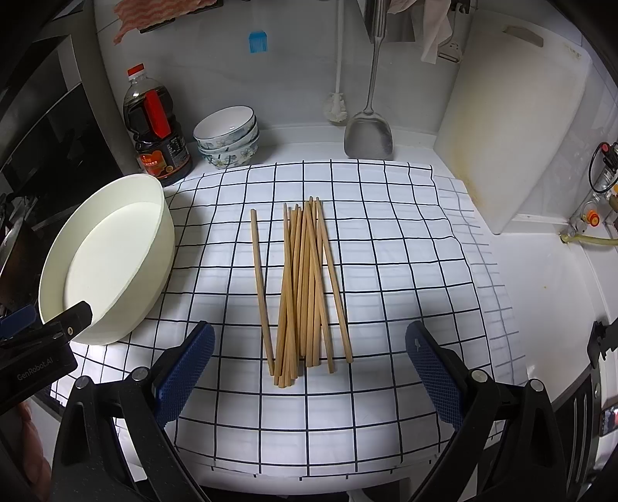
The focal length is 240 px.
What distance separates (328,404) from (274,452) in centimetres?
7.8

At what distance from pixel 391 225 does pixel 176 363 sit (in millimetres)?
330

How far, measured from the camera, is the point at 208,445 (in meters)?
0.180

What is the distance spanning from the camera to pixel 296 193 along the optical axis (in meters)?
0.372

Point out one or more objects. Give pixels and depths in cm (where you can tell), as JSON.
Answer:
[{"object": "sauce bottle", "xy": [156, 127], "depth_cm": 30.7}, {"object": "counter", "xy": [541, 277]}, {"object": "white cutting board", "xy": [514, 127]}, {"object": "metal spatula", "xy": [368, 127], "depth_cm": 36.7}, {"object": "white brush", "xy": [338, 104], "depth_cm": 39.1}, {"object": "chopsticks", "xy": [304, 285], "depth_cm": 28.6}]

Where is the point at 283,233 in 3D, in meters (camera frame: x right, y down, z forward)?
(-0.037, -0.043, 0.333)

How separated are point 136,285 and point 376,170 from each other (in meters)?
0.401

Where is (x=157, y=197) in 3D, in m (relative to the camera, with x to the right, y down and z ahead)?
(-0.251, -0.108, 0.322)

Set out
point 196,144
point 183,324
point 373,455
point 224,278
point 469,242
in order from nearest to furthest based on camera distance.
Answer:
point 373,455 → point 183,324 → point 224,278 → point 469,242 → point 196,144

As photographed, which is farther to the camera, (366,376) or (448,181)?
(448,181)

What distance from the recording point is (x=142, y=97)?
0.252m

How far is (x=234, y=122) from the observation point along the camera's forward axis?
369 mm

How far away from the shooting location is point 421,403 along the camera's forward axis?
0.207m

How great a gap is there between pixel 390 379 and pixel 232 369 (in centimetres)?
17.3

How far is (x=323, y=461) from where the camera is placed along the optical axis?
0.177m

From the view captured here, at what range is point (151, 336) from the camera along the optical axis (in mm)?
246

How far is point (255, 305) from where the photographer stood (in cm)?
27.6

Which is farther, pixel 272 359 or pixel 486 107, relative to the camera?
pixel 486 107
